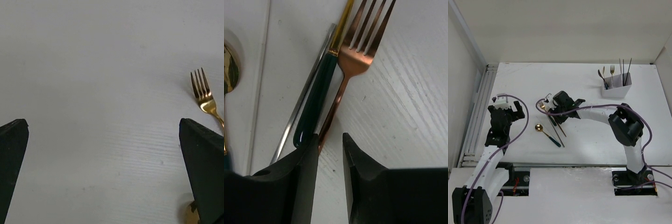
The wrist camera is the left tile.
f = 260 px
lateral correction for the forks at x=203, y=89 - Right.
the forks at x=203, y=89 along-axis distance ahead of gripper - 129 millimeters.
